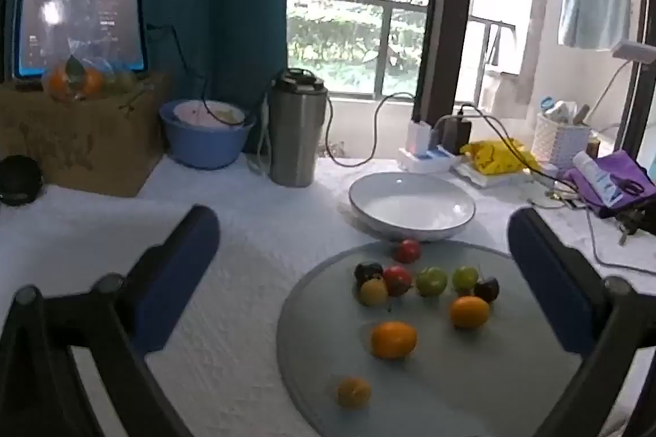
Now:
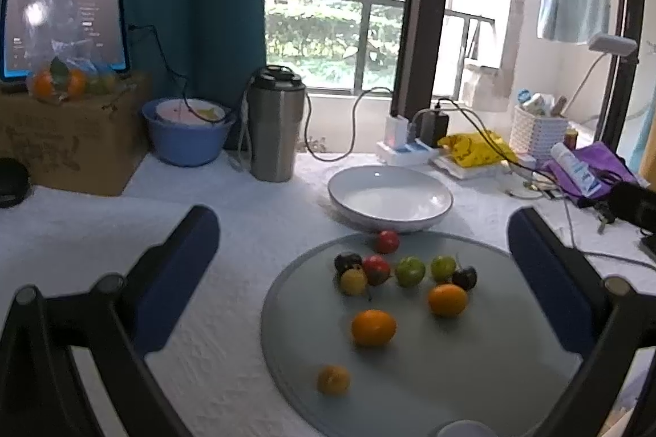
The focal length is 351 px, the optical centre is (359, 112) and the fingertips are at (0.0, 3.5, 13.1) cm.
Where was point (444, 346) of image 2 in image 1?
[465, 358]
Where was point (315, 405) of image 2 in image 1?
[331, 418]
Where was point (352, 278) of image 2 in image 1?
[373, 288]
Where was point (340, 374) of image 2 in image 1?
[362, 387]
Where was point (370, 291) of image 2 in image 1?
[390, 302]
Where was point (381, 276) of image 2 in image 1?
[402, 287]
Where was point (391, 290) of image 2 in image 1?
[411, 300]
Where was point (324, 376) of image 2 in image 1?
[346, 388]
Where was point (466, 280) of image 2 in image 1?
[488, 292]
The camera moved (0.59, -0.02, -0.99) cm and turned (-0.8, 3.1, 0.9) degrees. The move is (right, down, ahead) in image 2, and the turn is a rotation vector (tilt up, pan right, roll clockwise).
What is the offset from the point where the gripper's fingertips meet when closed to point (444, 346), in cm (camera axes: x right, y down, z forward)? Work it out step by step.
In image 1: (465, 358)
Lens distortion: too large to triangulate
Depth by eye ~ 25.3 cm
Right of the camera ~ 7.5 cm
Down from the camera ~ 20.7 cm
From the fingertips = (right, down, depth) - fingertips = (7.5, 20.7, 25.3) - (0.0, 3.5, 13.1) = (7.5, 17.2, 12.2) cm
Would closing now pinch that exact spot? no
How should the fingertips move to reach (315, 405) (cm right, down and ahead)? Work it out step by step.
In image 1: (331, 418)
Lens distortion: too large to triangulate
Depth by eye ~ 18.5 cm
Right of the camera ~ -3.2 cm
Down from the camera ~ 21.2 cm
From the fingertips = (right, down, depth) - fingertips = (-3.2, 21.2, 18.5) - (0.0, 3.5, 13.1) = (-3.2, 17.7, 5.4) cm
Would closing now pinch that exact spot? no
